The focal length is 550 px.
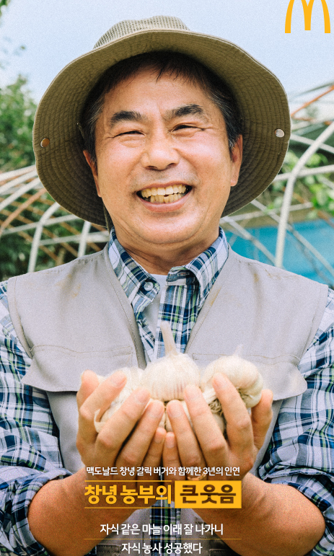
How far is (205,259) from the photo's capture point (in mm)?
1520

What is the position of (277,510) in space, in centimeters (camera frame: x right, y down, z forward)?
(24, 50, 117)

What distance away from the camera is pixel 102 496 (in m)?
1.06

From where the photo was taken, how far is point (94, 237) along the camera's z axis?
306 inches

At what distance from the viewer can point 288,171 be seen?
484 centimetres

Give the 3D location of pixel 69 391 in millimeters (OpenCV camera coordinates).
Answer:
(-239, 279, 1335)

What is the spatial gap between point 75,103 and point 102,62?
7.9 inches

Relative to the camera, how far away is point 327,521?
1.25m

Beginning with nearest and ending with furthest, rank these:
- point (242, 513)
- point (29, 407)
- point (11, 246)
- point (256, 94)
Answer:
point (242, 513), point (29, 407), point (256, 94), point (11, 246)

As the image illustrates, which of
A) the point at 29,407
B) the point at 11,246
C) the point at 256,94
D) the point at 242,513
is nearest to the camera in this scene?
the point at 242,513

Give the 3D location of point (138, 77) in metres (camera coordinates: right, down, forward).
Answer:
(-0.07, -0.53, 1.45)

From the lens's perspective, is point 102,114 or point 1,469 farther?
point 102,114

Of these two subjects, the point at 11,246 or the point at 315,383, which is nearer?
the point at 315,383

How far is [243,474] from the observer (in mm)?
1033

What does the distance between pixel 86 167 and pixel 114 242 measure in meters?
0.40

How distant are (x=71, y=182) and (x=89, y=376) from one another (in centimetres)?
104

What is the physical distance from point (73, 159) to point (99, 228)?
623cm

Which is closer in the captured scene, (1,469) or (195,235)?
(1,469)

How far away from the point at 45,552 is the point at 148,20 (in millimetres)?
1398

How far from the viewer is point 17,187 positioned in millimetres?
7695

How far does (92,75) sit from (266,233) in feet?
22.7

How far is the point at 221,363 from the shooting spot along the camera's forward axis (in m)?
0.98

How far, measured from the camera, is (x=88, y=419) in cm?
96
